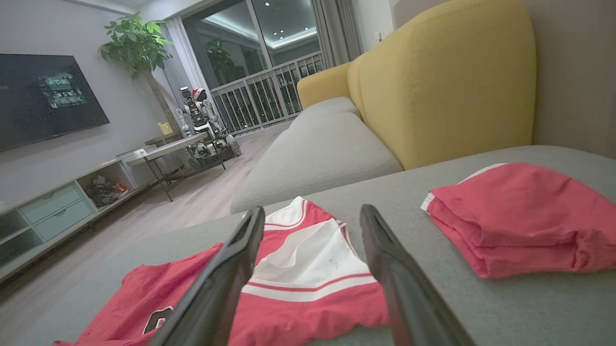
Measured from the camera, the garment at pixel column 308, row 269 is 28 centimetres away.
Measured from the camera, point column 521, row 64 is 50 centimetres away.
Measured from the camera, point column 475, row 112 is 55 centimetres away.
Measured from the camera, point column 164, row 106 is 330 centimetres away.
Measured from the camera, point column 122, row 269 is 48 centimetres away.
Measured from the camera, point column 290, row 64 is 381 centimetres away.
